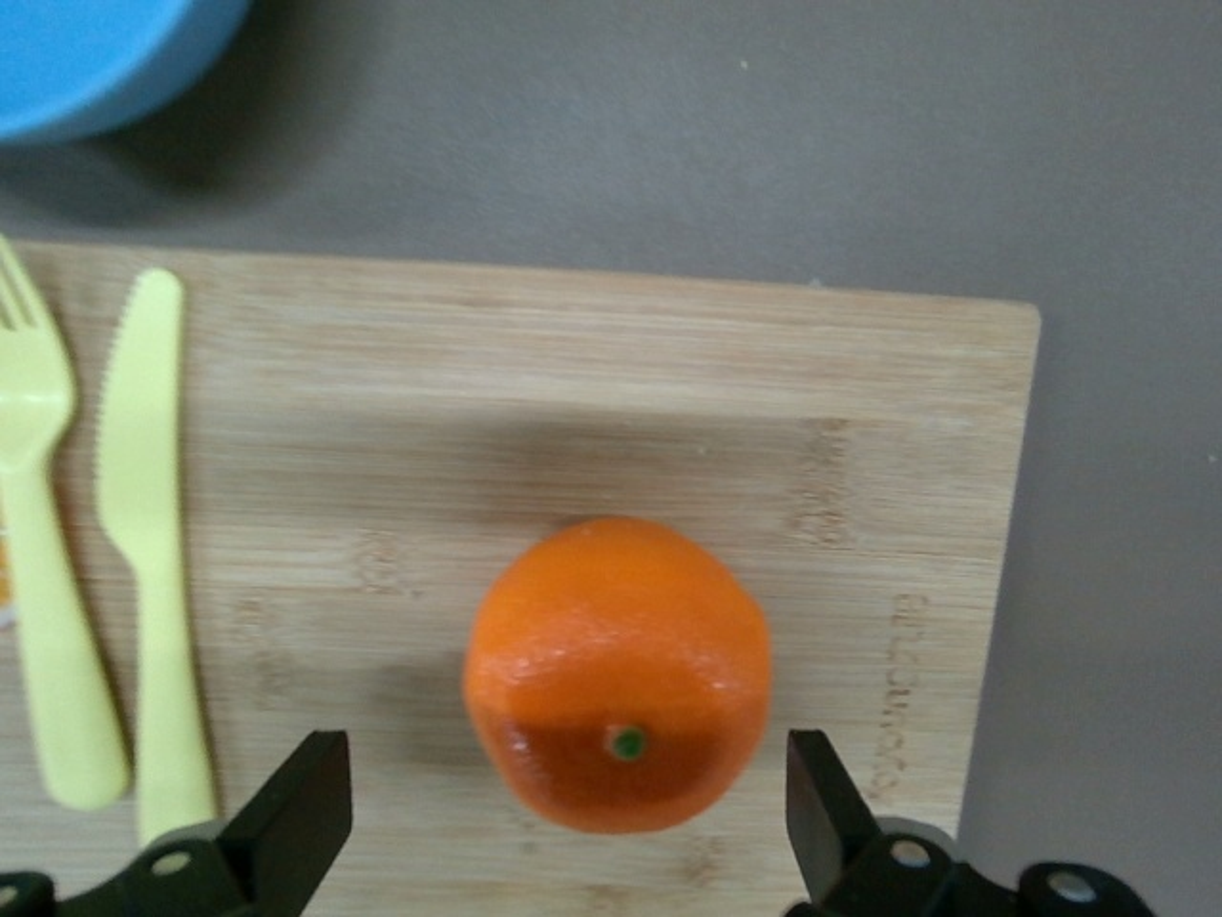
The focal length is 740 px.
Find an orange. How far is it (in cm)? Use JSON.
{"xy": [617, 679], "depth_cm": 15.7}
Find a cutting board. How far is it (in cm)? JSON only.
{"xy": [396, 421], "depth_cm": 19.9}
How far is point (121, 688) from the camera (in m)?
0.209
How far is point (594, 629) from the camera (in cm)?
15.9
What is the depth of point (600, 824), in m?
0.166
